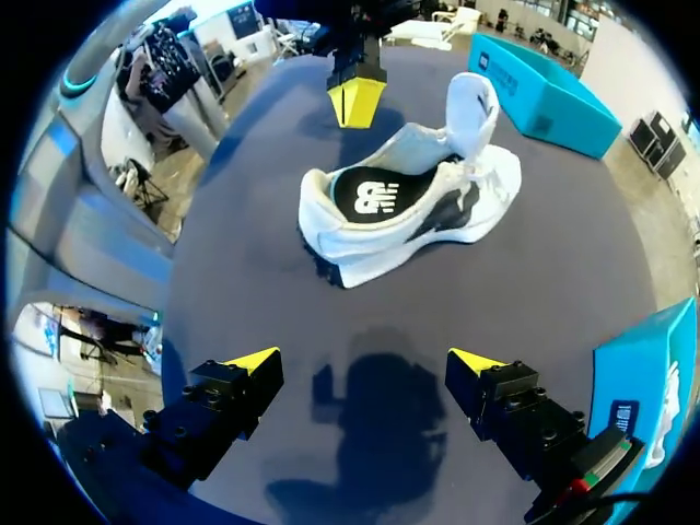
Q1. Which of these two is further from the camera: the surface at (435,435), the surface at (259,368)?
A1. the surface at (435,435)

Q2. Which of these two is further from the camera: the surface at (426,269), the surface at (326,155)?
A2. the surface at (326,155)

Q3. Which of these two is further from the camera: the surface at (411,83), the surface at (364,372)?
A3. the surface at (411,83)

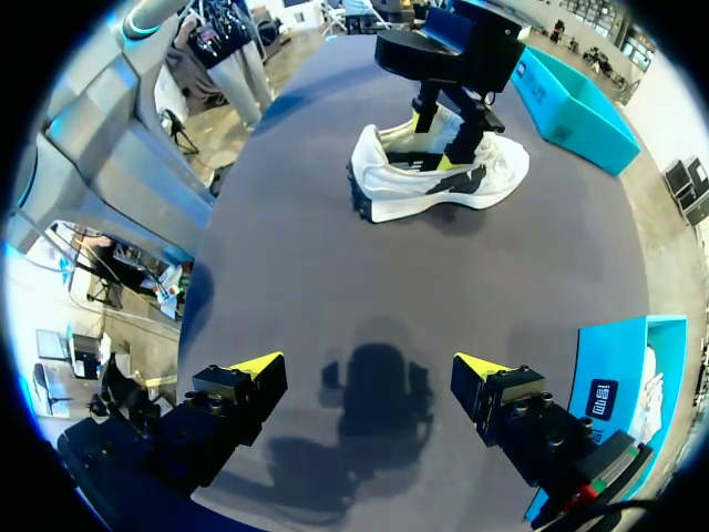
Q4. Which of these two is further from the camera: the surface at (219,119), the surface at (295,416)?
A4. the surface at (219,119)

